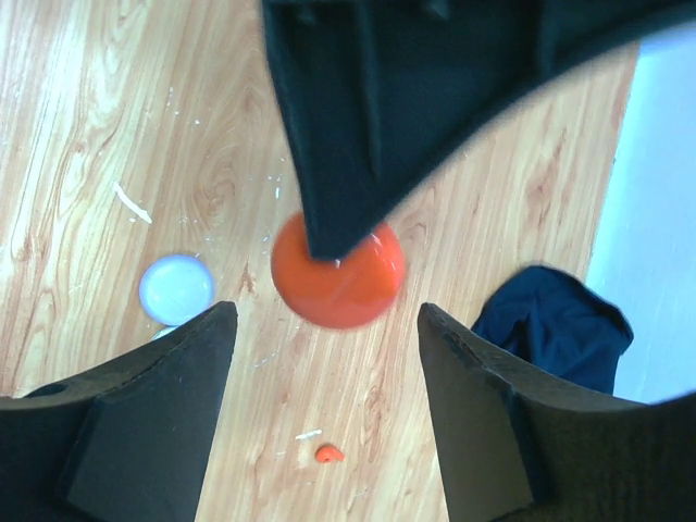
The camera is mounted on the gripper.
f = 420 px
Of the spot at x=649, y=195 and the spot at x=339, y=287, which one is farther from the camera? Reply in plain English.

The more distant is the spot at x=649, y=195.

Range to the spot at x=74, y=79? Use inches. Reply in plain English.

It's 10.2 inches away.

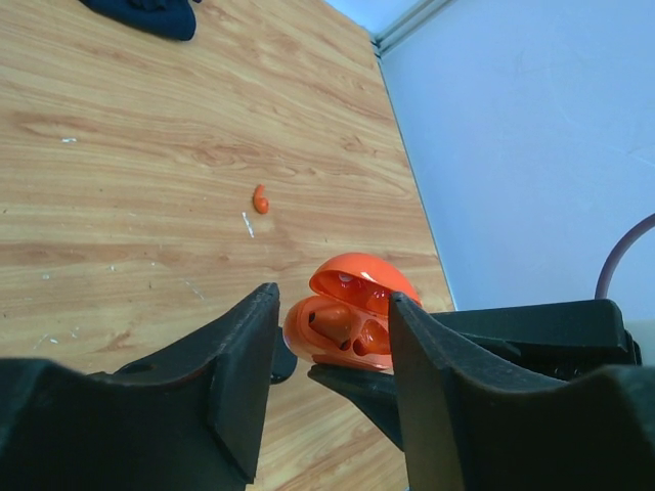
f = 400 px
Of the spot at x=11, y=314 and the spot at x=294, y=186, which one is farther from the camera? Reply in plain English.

The more distant is the spot at x=294, y=186.

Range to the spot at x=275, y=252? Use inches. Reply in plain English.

It's 15.7 inches away.

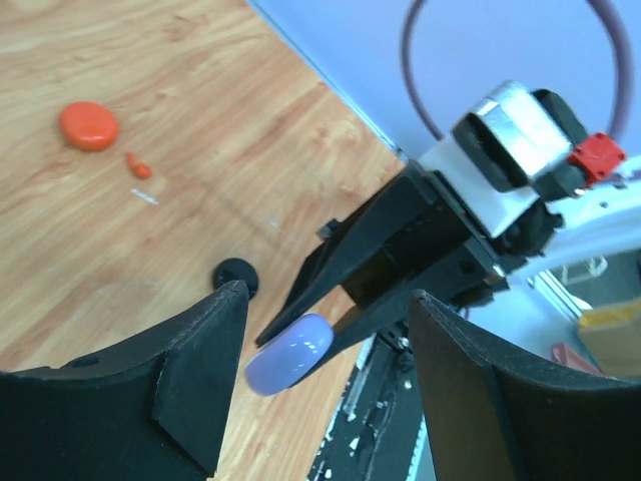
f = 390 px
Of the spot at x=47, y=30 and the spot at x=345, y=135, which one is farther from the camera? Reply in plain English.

The more distant is the spot at x=345, y=135.

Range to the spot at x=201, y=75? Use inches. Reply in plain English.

It's 19.4 inches away.

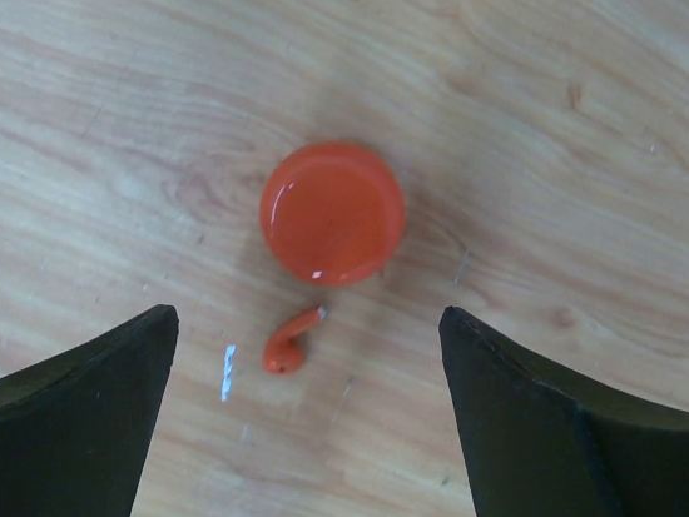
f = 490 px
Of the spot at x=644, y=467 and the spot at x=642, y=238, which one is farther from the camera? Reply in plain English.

The more distant is the spot at x=642, y=238.

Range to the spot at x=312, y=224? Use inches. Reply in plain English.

It's 6.3 inches away.

